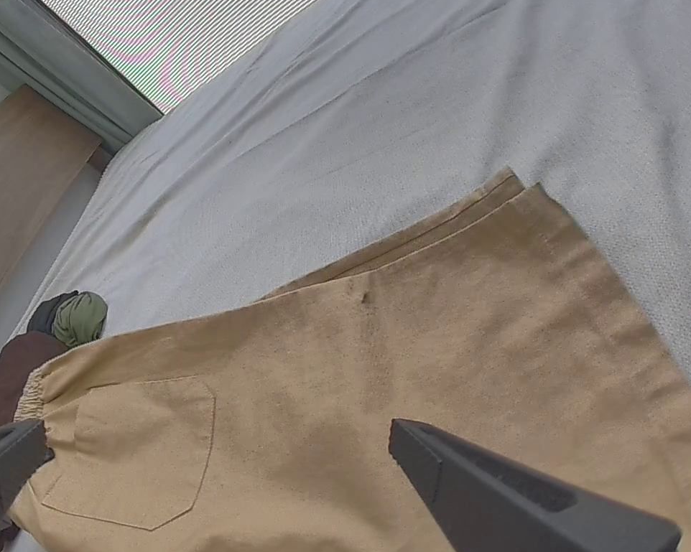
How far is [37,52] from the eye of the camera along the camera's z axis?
810 millimetres

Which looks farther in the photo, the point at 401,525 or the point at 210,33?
the point at 210,33

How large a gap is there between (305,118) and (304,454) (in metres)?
0.42

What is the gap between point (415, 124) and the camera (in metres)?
0.35

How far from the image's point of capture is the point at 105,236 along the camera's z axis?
68.2 centimetres

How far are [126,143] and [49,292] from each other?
772 mm

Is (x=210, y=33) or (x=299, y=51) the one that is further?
(x=210, y=33)

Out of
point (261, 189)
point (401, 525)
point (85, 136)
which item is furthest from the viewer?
point (85, 136)

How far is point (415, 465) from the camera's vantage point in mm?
94

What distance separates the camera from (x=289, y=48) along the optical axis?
729 millimetres

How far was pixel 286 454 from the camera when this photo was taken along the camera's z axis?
0.20 m

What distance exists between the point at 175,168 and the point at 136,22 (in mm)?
766

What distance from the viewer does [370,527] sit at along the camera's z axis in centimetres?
15.9

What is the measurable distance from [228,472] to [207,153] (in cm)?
55.4

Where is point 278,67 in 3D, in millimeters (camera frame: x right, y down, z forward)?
(-116, -424, 690)

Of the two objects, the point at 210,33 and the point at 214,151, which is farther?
the point at 210,33

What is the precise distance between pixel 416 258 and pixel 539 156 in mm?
121

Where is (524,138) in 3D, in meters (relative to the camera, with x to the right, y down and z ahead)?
(0.139, -0.097, 0.272)

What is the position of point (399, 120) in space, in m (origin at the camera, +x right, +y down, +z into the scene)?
(0.060, -0.152, 0.368)

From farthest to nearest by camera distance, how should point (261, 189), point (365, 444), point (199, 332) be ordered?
1. point (261, 189)
2. point (199, 332)
3. point (365, 444)

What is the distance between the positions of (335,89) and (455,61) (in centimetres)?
17.7

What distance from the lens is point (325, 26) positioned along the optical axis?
68.5 cm

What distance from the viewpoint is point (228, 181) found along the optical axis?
0.50m
